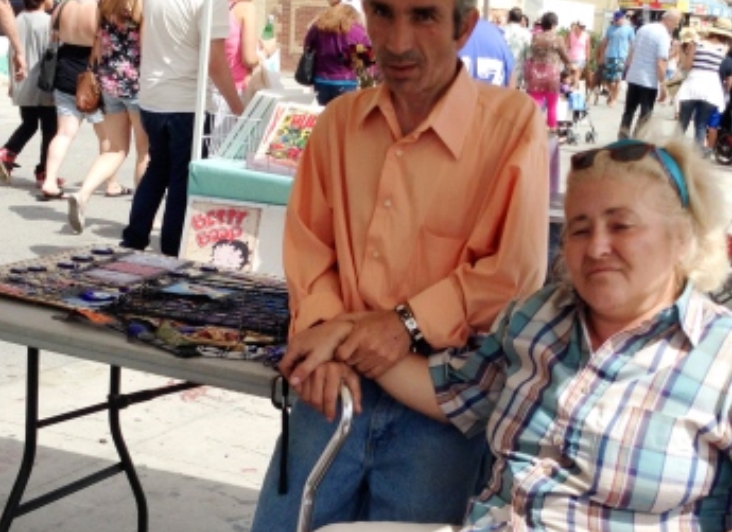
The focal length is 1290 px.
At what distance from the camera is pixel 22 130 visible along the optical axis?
1043 cm

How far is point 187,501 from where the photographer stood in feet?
14.4

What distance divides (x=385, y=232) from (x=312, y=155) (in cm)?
29

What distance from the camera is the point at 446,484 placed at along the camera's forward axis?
253 centimetres

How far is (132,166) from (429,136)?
1044 centimetres

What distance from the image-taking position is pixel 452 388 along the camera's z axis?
2.44 metres

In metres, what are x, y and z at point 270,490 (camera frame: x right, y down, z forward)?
(-0.20, 0.46, 2.63)

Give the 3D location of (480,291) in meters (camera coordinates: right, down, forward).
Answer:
(0.22, 0.05, 2.45)

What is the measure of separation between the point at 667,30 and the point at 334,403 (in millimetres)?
15742

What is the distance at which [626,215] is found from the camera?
2.18 metres

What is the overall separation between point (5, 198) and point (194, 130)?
349 centimetres

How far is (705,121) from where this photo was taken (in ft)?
52.6

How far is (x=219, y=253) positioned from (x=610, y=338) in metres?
4.65

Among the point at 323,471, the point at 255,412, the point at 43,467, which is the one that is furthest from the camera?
the point at 255,412

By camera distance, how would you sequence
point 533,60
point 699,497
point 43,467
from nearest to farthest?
1. point 699,497
2. point 43,467
3. point 533,60

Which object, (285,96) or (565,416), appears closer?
(565,416)

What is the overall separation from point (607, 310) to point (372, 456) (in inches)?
24.1

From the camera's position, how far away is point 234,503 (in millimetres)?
4413

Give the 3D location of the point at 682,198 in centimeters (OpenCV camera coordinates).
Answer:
(54, -12, 220)

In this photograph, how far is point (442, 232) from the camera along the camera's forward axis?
8.24ft

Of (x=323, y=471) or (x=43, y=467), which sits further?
(x=43, y=467)

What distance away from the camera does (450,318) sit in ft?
8.03

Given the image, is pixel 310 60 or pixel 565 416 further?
pixel 310 60
